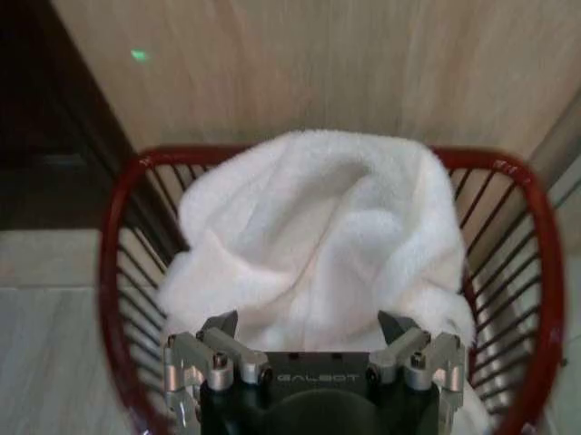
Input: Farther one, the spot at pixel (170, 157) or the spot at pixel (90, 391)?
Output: spot at pixel (90, 391)
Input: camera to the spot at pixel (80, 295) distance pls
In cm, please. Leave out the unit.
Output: 68.2
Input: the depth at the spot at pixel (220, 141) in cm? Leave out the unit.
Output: 33.8
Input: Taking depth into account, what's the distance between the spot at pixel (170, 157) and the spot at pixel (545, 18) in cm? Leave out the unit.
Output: 35.3
